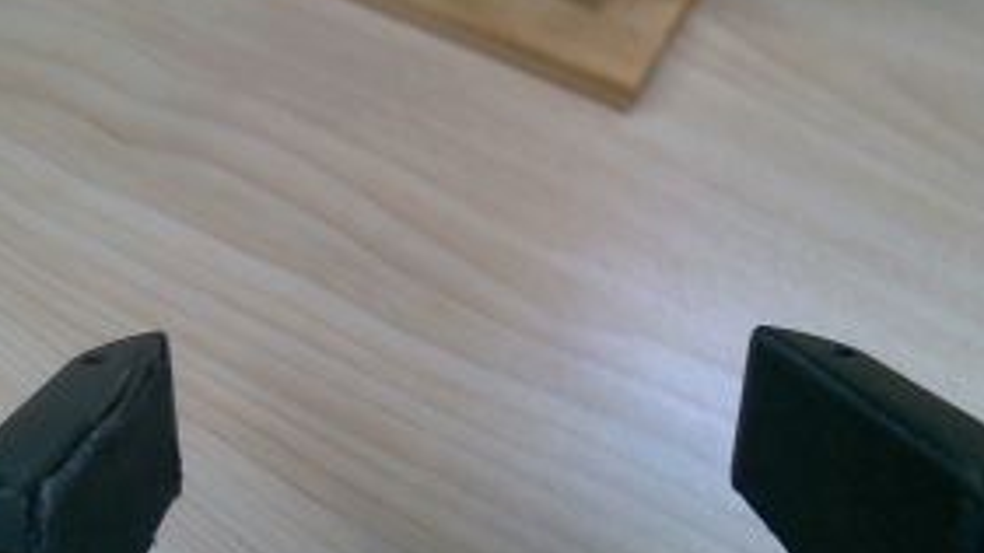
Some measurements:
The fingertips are 61 mm off the work surface.
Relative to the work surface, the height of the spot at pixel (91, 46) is 0 mm.
